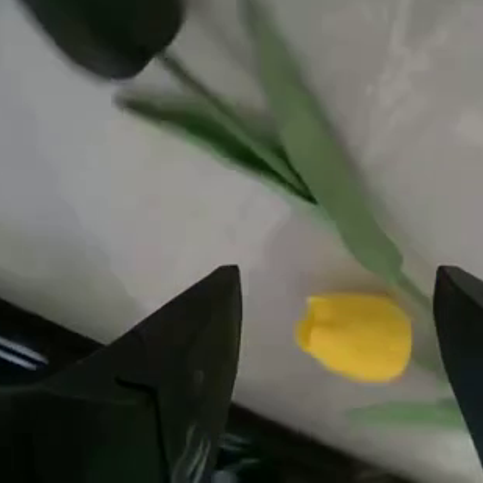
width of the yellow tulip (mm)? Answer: Roughly 48 mm.
